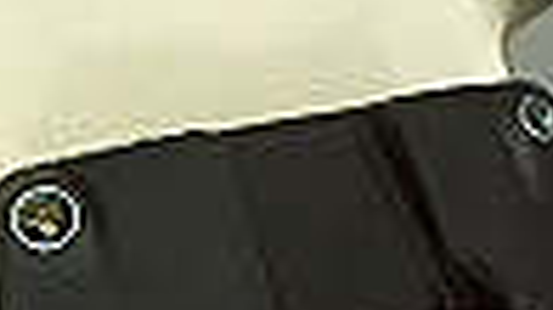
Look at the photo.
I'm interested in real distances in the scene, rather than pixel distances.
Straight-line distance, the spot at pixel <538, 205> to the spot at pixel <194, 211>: 37 centimetres.
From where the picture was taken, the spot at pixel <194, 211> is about 45 centimetres away.
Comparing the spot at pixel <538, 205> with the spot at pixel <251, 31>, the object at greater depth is the spot at pixel <251, 31>.
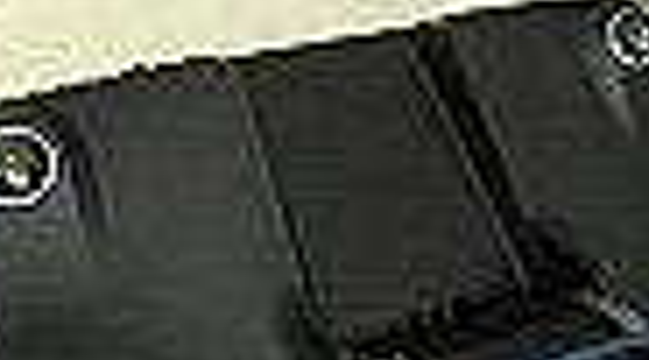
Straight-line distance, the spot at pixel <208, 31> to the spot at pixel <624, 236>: 50 centimetres.
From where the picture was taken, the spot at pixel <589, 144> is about 56 centimetres away.
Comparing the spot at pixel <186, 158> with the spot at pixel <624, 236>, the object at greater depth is the spot at pixel <624, 236>.
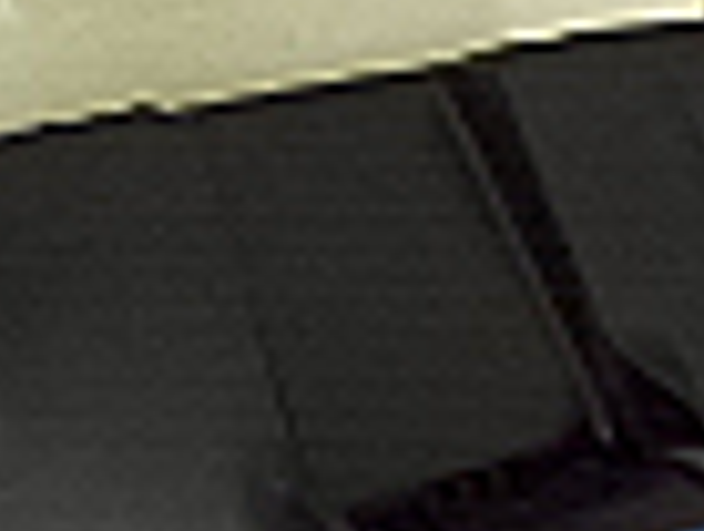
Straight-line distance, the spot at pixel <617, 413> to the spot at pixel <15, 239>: 33 centimetres.
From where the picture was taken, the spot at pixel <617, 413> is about 53 centimetres away.
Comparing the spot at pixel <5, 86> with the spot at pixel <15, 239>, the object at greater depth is the spot at pixel <5, 86>.
